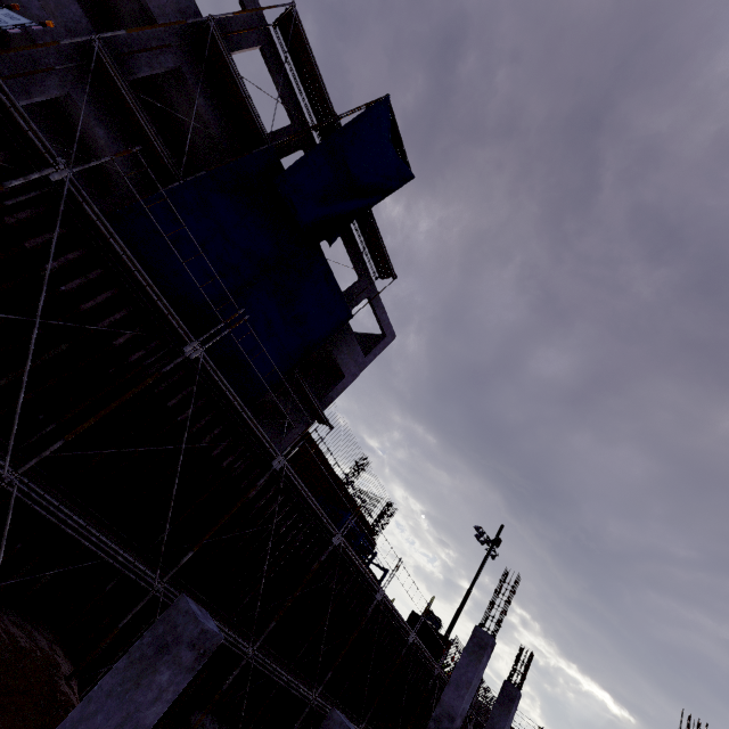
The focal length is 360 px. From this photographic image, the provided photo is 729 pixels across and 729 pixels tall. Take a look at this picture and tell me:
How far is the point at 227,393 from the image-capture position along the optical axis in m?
9.09

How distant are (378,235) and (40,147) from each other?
14469 mm

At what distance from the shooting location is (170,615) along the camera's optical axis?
493cm

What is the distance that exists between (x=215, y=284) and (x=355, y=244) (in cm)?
917

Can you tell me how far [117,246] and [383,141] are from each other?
14975mm

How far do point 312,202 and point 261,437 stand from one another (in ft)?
33.9

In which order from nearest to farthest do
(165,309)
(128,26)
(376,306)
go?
1. (165,309)
2. (128,26)
3. (376,306)

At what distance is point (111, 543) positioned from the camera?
7691 millimetres

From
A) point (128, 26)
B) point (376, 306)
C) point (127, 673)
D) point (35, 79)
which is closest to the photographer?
point (127, 673)

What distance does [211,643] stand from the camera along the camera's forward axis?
4891 millimetres

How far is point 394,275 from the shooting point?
20.1m

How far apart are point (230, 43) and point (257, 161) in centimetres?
512

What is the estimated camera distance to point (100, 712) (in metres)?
4.24

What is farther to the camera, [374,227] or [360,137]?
[374,227]

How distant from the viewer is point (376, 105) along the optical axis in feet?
57.3

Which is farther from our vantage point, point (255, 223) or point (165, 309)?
point (255, 223)

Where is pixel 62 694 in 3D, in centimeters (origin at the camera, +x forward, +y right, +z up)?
(707, -587, -640)

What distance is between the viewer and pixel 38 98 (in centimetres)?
1094

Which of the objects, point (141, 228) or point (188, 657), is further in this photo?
point (141, 228)

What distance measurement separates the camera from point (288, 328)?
15.7 m

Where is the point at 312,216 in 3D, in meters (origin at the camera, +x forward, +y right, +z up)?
(15.34, -2.18, 6.21)

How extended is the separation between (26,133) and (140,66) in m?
8.39

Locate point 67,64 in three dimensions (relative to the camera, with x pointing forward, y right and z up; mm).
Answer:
(11117, -9050, 9154)
